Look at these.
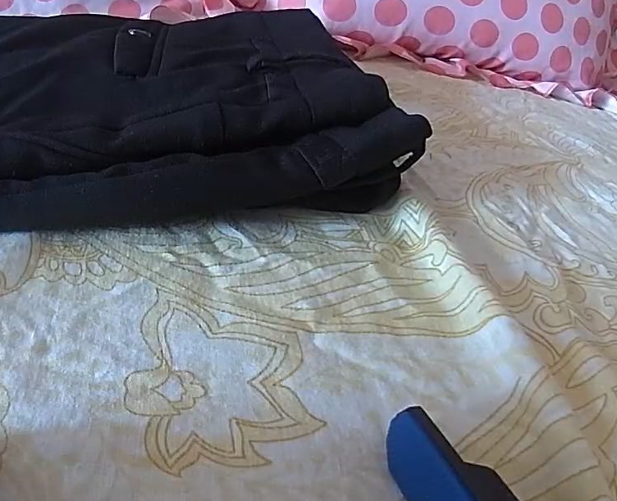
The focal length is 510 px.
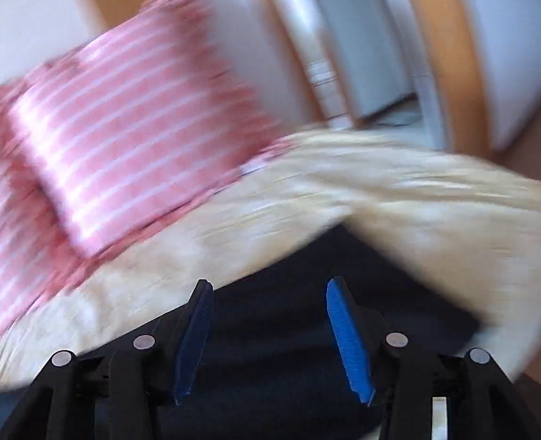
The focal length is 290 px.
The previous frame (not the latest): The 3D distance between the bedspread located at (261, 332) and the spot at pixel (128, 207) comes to 6.5 cm.
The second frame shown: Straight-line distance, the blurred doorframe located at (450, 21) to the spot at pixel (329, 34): 126.7 cm.
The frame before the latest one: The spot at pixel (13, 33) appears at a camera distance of 24.9 cm.
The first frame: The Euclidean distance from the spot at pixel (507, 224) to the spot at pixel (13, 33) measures 29.2 cm.
